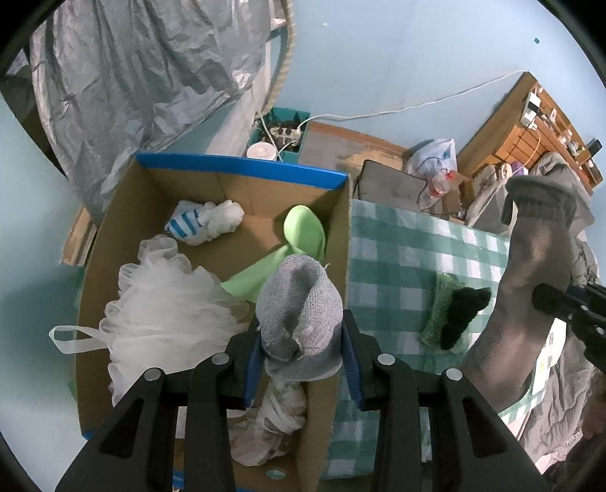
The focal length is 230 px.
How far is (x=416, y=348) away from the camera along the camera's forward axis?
26.2 cm

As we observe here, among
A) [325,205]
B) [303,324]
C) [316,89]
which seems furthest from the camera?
[316,89]

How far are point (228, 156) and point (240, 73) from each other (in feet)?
1.130

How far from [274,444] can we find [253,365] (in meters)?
0.182

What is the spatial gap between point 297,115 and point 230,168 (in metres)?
1.196

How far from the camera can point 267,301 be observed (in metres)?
0.092

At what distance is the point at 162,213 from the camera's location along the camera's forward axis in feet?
0.854

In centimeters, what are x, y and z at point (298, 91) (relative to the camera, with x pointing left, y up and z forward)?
(1.6, 86.4, 100.5)

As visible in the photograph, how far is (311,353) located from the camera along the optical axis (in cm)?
8.3

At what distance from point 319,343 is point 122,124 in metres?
0.393

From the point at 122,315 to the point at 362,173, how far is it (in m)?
0.936

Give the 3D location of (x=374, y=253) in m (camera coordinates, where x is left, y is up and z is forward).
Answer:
(-0.097, 0.002, 0.297)

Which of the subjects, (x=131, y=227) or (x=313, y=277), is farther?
(x=131, y=227)

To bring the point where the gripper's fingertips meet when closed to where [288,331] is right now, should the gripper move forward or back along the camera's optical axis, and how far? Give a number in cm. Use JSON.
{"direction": "back", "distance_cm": 4.4}

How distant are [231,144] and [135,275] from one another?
0.854 m

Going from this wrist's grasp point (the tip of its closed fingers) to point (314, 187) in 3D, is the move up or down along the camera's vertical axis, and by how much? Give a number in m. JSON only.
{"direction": "up", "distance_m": 0.098}

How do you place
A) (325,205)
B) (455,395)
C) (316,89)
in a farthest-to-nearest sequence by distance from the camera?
1. (316,89)
2. (325,205)
3. (455,395)

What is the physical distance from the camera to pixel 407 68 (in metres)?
0.736

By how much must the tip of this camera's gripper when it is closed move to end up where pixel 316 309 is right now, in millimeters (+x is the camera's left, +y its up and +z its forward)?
(-6, 14, -45)

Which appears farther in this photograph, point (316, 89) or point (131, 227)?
point (316, 89)

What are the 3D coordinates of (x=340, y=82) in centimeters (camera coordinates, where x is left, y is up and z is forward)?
(-19.5, 85.8, 91.4)

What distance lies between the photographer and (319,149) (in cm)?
123.0

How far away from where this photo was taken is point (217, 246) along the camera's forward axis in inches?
10.76

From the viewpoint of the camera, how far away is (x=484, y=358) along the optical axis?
0.106 meters

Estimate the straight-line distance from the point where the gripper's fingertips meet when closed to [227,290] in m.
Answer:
0.100

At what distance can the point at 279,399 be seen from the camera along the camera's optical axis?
19.7cm

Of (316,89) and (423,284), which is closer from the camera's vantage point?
(423,284)
